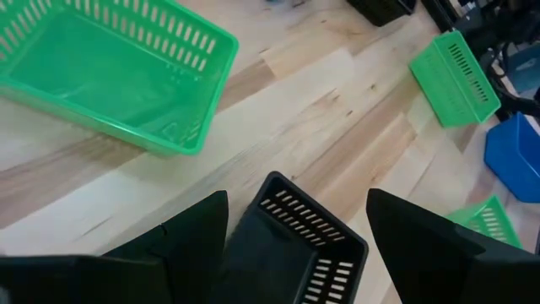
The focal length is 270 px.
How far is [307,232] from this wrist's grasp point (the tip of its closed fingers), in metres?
0.156

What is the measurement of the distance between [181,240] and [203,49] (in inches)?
8.34

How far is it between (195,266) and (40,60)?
0.228 metres

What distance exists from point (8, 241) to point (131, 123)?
108mm

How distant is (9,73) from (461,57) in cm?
61.6

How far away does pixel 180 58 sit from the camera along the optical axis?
0.823 ft

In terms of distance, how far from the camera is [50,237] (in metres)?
0.179

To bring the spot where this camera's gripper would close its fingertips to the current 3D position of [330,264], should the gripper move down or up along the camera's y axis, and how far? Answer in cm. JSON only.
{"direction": "down", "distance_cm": 8.2}

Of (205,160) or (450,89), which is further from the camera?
(450,89)

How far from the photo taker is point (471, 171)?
0.473 m

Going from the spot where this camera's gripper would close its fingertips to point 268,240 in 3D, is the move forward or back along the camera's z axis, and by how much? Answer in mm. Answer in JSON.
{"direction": "forward", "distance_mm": 142}

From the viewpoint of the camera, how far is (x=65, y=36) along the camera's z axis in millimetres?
218

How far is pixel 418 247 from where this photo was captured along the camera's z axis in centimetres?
7.4

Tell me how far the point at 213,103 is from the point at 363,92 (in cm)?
25.8

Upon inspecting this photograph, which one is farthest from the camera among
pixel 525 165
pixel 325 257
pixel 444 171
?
pixel 525 165

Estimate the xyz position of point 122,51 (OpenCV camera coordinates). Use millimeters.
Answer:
(-131, -91, 237)

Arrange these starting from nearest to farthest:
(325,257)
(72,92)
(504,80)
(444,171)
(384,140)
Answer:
(72,92) → (325,257) → (384,140) → (444,171) → (504,80)

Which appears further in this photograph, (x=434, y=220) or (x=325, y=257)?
(x=325, y=257)

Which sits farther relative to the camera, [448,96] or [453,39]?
[453,39]

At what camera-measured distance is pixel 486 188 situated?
0.482m

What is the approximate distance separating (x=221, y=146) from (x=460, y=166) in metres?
0.419

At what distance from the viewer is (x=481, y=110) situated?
0.477m

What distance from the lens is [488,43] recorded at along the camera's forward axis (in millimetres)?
547

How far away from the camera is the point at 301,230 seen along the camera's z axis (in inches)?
10.10

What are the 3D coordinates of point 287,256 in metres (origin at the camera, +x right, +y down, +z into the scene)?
(0.014, 0.095, 0.255)

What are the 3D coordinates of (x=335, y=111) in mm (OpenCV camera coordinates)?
(80, -55, 348)

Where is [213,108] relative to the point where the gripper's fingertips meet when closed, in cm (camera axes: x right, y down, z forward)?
(-5.5, -5.3, 9.4)
